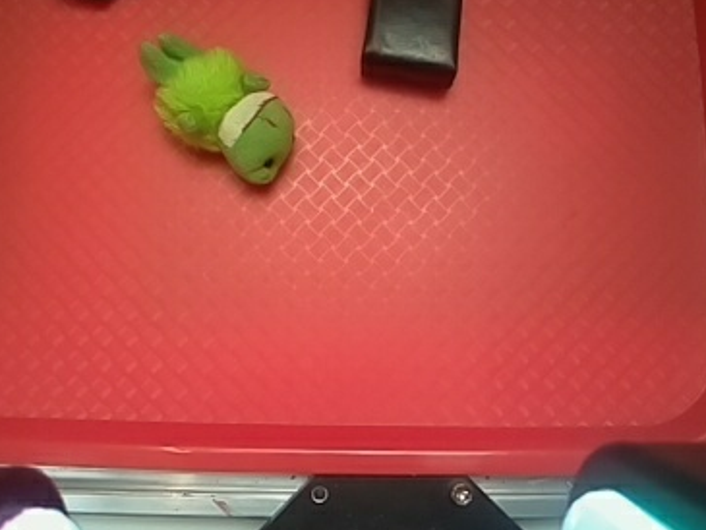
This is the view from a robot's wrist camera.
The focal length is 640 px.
Query: So how far away from us is the point at (664, 173) in this picture (metres)? Tell me briefly.
Result: 0.31 meters, roughly.
Query: Camera-to-point at (604, 277) range (metres)? Tell me briefly.
Result: Close to 0.30 meters.
Query: How long would a straight line from the point at (604, 277) to the point at (64, 354) be (metres)? Tell me briefly.
Result: ~0.25 meters
Query: Are the camera and the point at (64, 354) separated by more than 0.1 meters? True or false?
Result: True.
Query: How much distance separates the camera from the point at (84, 474) (metres)? Tell me briefly.
Result: 0.28 meters.
Query: What distance separates the point at (6, 107) from the camera (metres)? Tell me briefly.
Result: Somewhere near 0.29 meters.
Query: Determine the distance from the point at (664, 173) to the point at (184, 91). Report lengths in metres. Tell me briefly.
Result: Somewhere around 0.22 meters.
Query: i need the depth for the point at (260, 18)
Report lengths in metres. Tell me briefly.
Result: The point at (260, 18) sits about 0.31 meters away.
